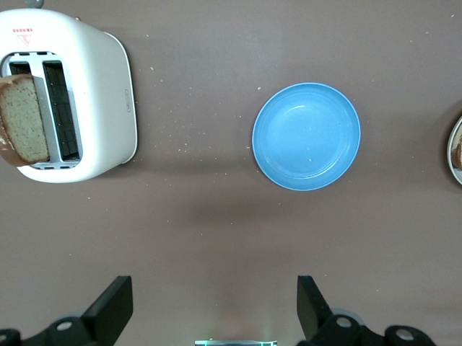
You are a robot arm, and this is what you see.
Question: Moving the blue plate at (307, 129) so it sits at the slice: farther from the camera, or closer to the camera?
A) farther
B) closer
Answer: B)

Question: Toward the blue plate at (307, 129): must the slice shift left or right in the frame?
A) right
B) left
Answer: A)

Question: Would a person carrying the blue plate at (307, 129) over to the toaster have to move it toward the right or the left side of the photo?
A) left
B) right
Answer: A)

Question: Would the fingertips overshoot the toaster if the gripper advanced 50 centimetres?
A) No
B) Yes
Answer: B)

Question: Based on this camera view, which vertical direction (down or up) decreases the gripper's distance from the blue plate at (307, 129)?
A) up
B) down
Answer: A)

